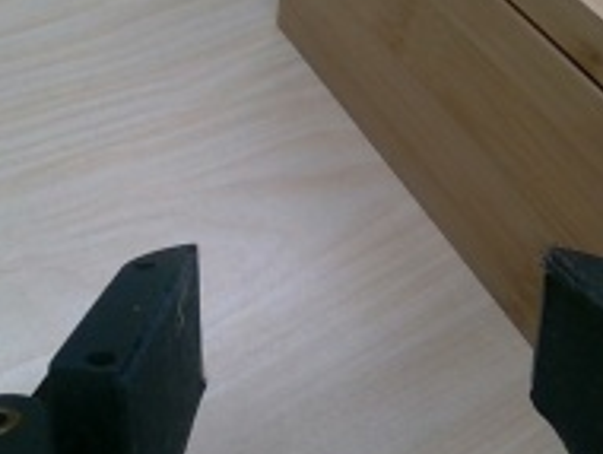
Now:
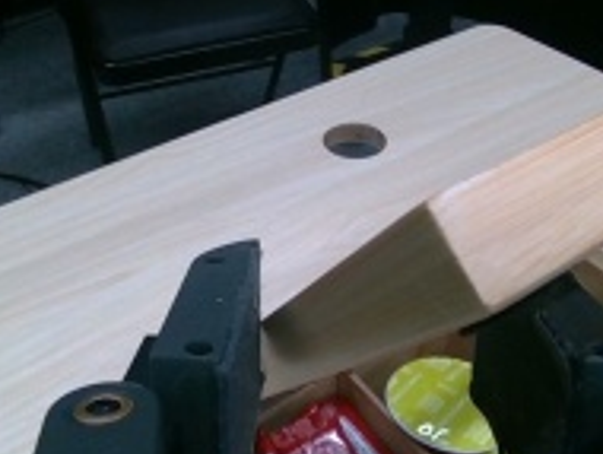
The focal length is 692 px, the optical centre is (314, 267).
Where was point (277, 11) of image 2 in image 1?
out of view
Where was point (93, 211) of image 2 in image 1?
out of view
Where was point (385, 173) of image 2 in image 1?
out of view
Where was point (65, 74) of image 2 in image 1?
out of view
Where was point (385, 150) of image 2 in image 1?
out of view
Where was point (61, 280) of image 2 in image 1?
out of view
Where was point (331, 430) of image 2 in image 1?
out of view
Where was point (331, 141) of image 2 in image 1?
out of view
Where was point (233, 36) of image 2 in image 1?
out of view
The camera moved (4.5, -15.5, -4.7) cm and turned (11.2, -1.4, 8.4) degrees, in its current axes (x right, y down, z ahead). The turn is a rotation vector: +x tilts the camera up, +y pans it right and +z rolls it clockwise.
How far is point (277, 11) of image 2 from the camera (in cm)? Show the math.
Match in image 1: out of view, so can't triangulate
Depth ~ 120.1 cm
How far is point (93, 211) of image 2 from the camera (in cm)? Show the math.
Match in image 1: out of view, so can't triangulate
Depth ~ 48.2 cm
